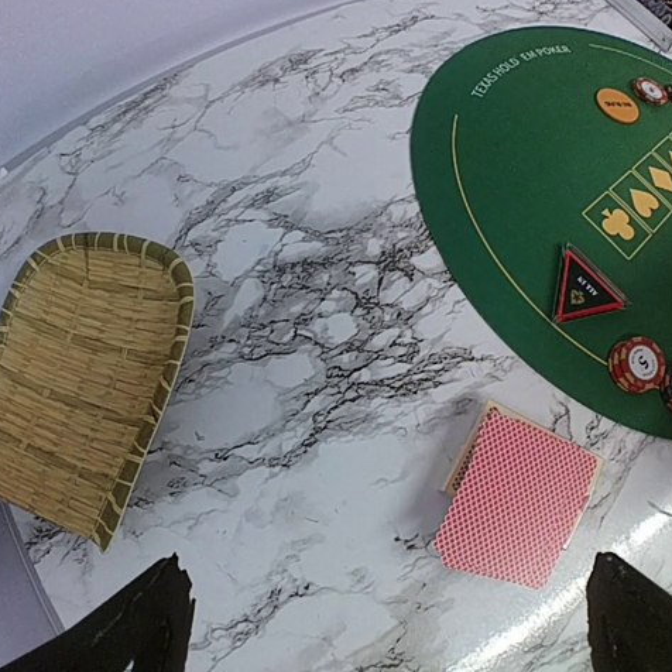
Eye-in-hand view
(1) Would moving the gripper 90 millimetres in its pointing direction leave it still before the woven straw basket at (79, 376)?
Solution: Yes
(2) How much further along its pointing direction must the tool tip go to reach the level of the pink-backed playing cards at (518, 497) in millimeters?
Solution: About 138 millimetres.
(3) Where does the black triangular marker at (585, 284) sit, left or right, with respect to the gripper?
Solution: I'm going with right.
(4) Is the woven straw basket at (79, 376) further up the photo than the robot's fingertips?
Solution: Yes.
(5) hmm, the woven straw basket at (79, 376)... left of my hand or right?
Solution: Left, I think.
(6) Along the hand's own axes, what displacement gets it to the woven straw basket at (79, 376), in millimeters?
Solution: It's 223 millimetres left, 60 millimetres down and 199 millimetres forward.
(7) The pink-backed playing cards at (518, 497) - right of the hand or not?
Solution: Yes
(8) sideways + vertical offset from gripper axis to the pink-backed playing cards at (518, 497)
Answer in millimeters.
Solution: It's 78 millimetres right and 104 millimetres down.
